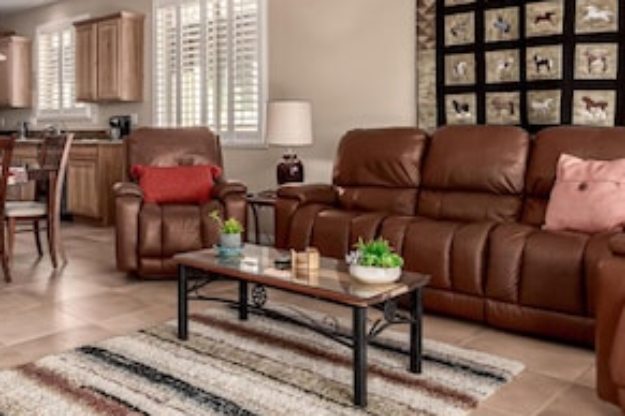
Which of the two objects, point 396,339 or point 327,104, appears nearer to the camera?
point 396,339

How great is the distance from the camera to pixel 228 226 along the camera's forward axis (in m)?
3.10

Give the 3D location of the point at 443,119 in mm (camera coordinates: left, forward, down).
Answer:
(-896, 4845, -658)

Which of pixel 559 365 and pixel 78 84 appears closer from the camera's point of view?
pixel 559 365

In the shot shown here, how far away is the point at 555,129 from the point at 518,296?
46.0 inches

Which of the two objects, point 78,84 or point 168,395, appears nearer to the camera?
point 168,395

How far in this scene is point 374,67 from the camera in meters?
5.12

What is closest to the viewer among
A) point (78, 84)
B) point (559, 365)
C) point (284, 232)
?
point (559, 365)

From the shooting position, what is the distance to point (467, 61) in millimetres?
4690

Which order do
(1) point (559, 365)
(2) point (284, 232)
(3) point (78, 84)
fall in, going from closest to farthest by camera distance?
(1) point (559, 365), (2) point (284, 232), (3) point (78, 84)

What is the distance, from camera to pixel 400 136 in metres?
4.51

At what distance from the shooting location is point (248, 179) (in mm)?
6010

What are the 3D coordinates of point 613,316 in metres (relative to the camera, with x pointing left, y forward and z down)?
(-0.99, 2.51, 0.35)

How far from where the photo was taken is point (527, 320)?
3.42 m

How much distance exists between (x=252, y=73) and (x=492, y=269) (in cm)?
315

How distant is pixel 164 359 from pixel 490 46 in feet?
10.2

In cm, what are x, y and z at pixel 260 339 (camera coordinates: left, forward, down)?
(27, 314, 62)

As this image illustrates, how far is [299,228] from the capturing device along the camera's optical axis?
13.6 feet

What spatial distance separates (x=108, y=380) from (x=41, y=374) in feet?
0.96

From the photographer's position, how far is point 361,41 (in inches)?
203

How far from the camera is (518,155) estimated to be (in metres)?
4.09

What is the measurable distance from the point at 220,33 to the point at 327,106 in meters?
1.45

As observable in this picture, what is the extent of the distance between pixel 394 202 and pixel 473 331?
1.11 meters
